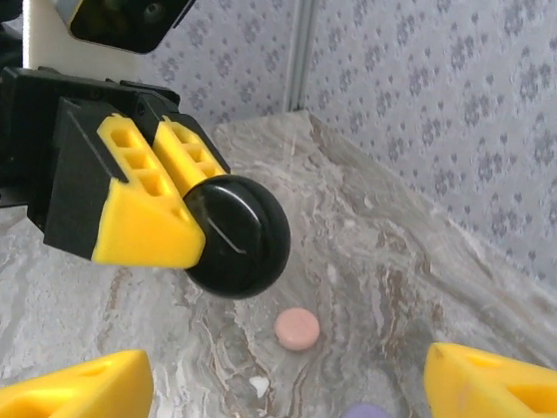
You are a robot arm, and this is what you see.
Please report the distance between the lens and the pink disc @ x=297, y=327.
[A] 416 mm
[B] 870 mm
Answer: [A] 416 mm
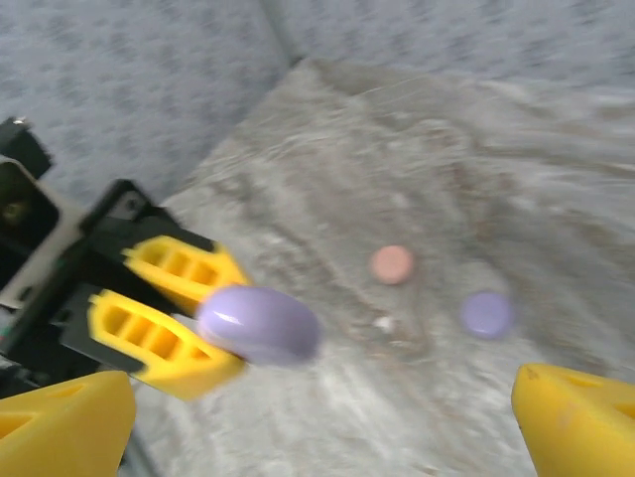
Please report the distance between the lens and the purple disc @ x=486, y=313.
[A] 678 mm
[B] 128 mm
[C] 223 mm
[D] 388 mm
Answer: [D] 388 mm
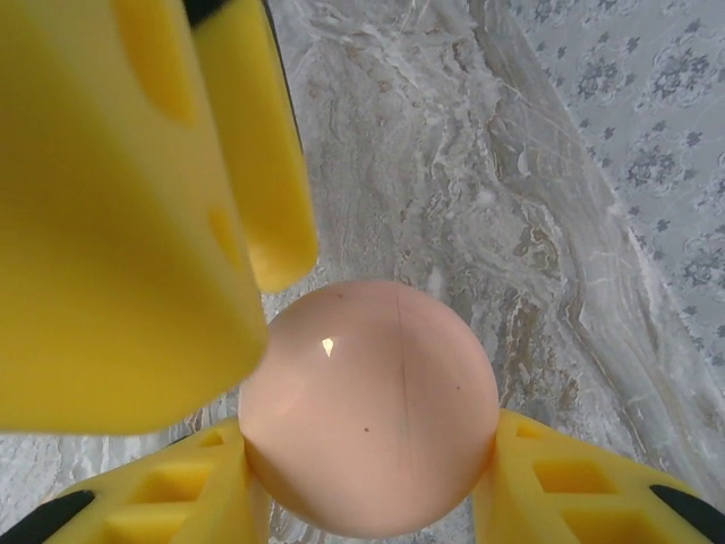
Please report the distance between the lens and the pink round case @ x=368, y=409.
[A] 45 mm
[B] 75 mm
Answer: [B] 75 mm
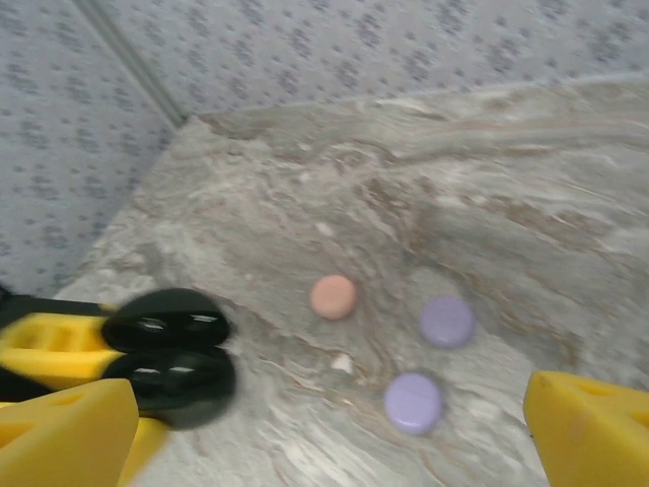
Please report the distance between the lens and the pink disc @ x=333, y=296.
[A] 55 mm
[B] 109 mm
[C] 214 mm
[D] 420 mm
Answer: [D] 420 mm
